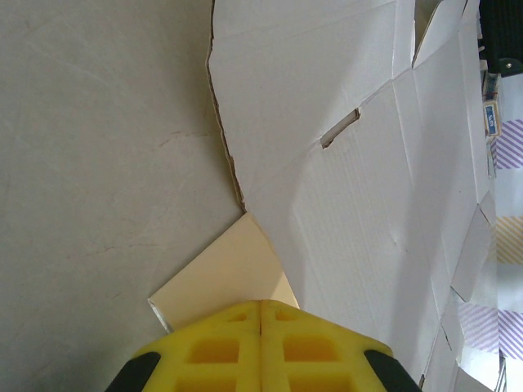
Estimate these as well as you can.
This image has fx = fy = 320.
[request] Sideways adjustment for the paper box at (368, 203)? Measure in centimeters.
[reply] It's 6.0 centimeters right.
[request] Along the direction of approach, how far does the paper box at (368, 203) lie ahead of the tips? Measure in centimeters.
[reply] Estimated 8.6 centimeters.
